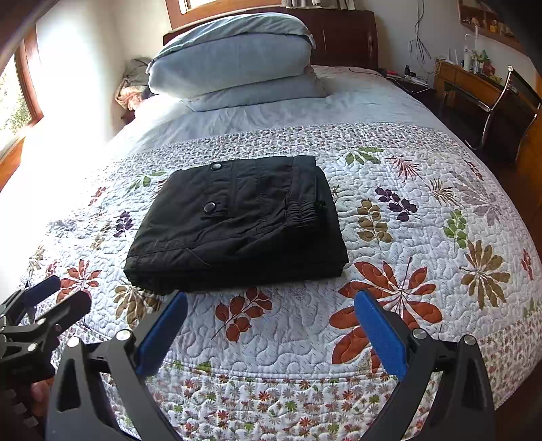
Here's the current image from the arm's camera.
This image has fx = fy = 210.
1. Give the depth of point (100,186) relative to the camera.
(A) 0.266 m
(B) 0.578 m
(B) 0.578 m
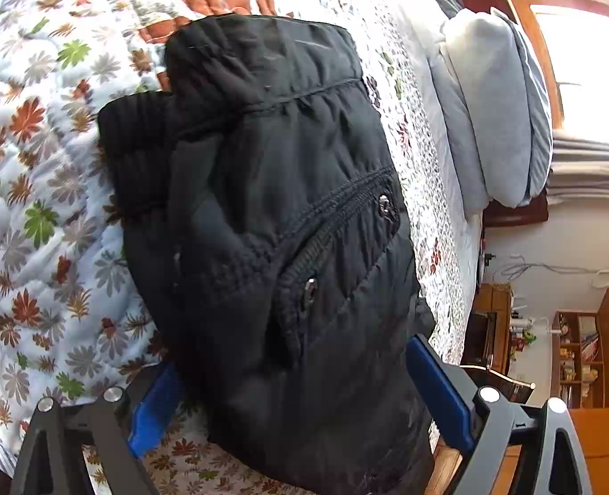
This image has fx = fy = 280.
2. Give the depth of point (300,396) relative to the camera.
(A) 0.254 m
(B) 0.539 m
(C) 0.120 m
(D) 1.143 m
(C) 0.120 m
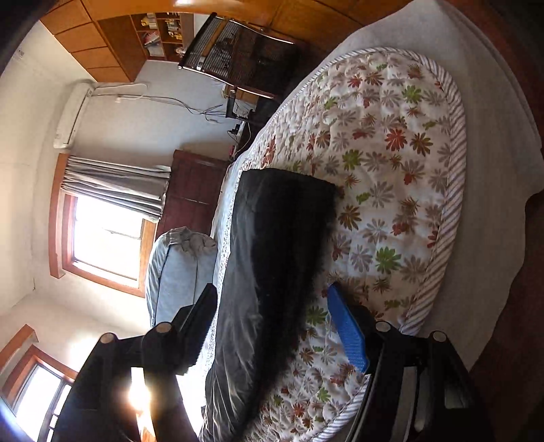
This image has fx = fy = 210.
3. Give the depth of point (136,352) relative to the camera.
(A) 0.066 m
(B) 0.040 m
(A) 0.066 m
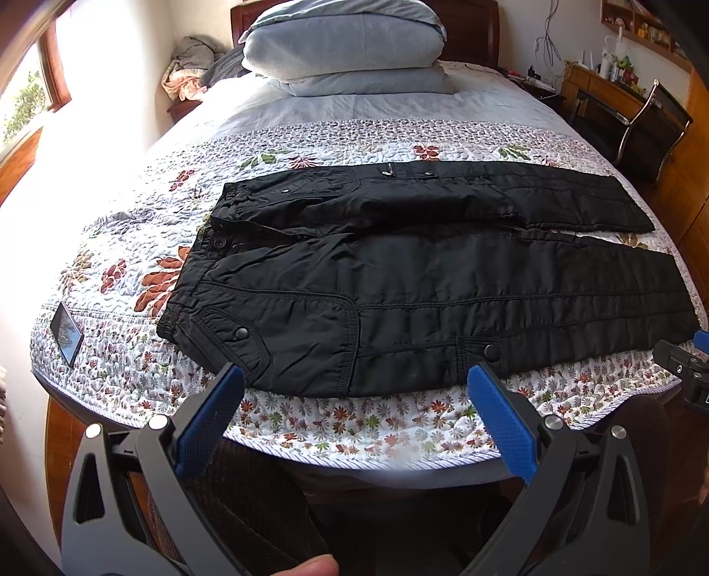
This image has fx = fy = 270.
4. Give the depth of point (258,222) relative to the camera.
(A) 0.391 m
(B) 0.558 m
(A) 0.391 m
